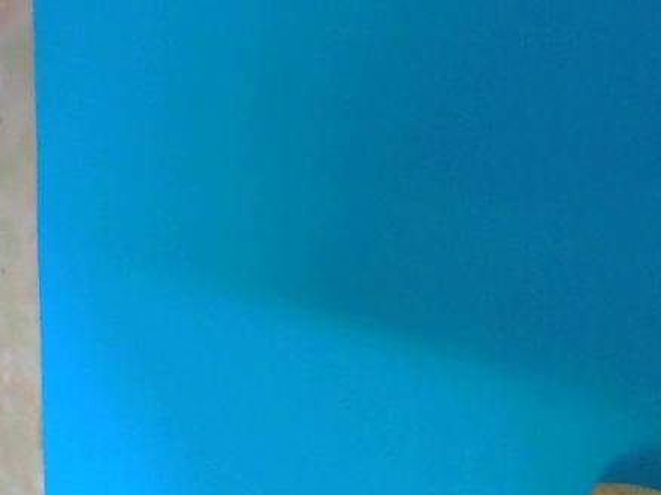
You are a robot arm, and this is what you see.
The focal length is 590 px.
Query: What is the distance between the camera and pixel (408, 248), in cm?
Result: Looks like 11 cm.
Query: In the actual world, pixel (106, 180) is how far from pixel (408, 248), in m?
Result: Estimated: 0.08 m.
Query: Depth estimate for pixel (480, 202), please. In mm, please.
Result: That's 99 mm.
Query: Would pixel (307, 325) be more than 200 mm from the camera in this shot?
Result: no
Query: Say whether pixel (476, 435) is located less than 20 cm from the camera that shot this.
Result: yes
